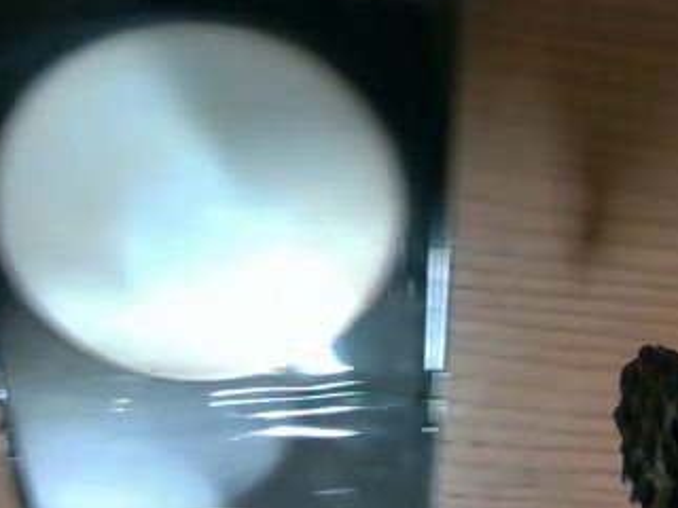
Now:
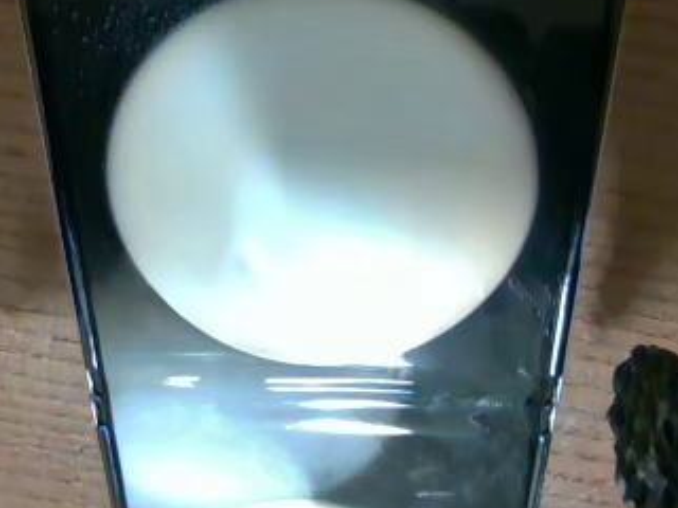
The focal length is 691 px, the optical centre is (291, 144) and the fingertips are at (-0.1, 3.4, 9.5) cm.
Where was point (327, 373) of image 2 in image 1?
[221, 385]
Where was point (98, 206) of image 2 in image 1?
out of view
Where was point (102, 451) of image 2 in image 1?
[11, 483]
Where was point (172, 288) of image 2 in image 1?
[63, 313]
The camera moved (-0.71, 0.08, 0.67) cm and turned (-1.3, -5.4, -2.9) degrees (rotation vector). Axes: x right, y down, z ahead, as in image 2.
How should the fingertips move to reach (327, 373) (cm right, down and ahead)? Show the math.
Match in image 1: (221, 385)
Lens distortion: small
With the camera's turn undone = (221, 385) rotated by (1.3, 5.4, 2.9) degrees = (275, 364)
Disparity in x = 275 - 327 = -52 px
Pixels from centre = 275 - 291 = -16 px
Depth = (focal length * move right - pixels from centre * move ahead) / disparity = (691 * (-0.71) - (-16) * 0.67) / (-52) = (-490.61 - (-10.72)) / (-52) = -479.89 / (-52) = 9.2 cm
Right of the camera = (x - centre x) * depth / focal length = (327 - 291) * 9.2 / 691 = 0.5 cm
Down from the camera = (y - centre y) * depth / focal length = (373 - 144) * 9.2 / 691 = 3.0 cm
From the fingertips = (right, down, depth) - fingertips = (0.5, 3.0, 9.2) - (-0.1, 3.4, 9.5) = (0.6, -0.4, -0.3) cm
Between the fingers? yes
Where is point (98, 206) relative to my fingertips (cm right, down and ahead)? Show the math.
Match in image 1: out of view, so can't triangulate
Estimated depth ~ 9.2 cm
Right of the camera = (x - centre x) * depth / focal length = (98 - 291) * 9.2 / 691 = -2.6 cm
Down from the camera = (y - centre y) * depth / focal length = (206 - 144) * 9.2 / 691 = 0.8 cm
From the fingertips = (right, down, depth) - fingertips = (-2.6, 0.8, 9.2) - (-0.1, 3.4, 9.5) = (-2.5, -2.6, -0.3) cm
Between the fingers? no
